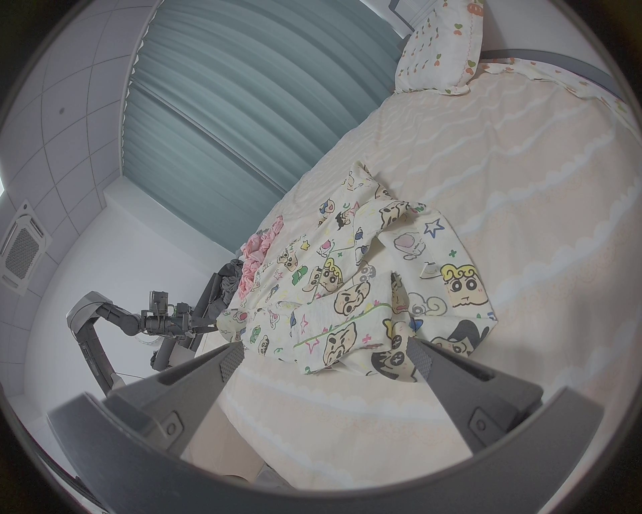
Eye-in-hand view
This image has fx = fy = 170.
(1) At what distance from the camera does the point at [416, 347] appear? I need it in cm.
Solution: About 7.8 cm.
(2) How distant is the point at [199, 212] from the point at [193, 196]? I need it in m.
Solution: That's roughly 0.249 m.
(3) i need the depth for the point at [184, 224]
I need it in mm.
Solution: Roughly 2216 mm from the viewpoint.
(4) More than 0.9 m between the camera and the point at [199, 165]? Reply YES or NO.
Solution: YES
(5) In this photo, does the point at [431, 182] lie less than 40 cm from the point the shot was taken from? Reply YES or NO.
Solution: YES
